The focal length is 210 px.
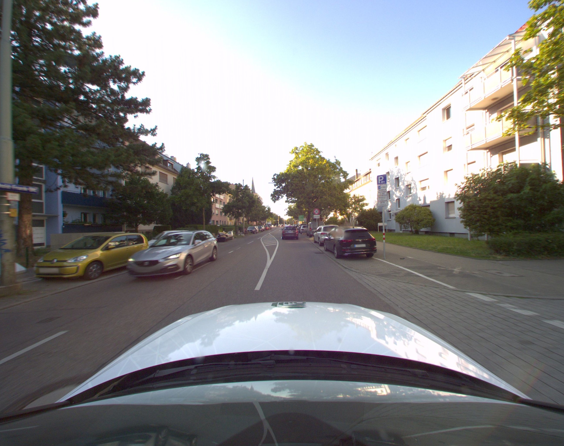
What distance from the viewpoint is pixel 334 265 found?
7940 millimetres

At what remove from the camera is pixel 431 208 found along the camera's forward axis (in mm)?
20441

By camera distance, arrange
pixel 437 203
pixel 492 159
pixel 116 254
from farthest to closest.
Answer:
1. pixel 437 203
2. pixel 492 159
3. pixel 116 254

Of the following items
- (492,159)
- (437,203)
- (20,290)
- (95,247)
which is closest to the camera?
(20,290)

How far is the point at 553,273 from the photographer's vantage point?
5.84 m

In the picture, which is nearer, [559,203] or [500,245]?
[500,245]

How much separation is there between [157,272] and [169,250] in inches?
42.1

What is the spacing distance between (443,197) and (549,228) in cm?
1041

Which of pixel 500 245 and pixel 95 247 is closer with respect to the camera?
pixel 95 247

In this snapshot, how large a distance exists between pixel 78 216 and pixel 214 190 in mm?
13638

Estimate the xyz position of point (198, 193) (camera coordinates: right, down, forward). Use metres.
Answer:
(-6.97, -2.23, 16.75)

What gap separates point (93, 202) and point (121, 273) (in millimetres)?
17198

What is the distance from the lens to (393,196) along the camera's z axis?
1130 inches

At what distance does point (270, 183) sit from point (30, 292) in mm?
29975

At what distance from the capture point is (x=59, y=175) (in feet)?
39.8

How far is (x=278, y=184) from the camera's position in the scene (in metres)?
28.5

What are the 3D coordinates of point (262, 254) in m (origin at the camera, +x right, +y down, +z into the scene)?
(-1.21, 1.68, 11.04)

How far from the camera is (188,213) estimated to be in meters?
30.1

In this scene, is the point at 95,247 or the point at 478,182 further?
the point at 478,182

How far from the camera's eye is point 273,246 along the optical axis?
15.1 m

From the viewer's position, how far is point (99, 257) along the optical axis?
23.6ft

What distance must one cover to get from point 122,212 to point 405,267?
23.8m

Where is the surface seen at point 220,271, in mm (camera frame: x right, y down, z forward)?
(-2178, 1635, 6989)
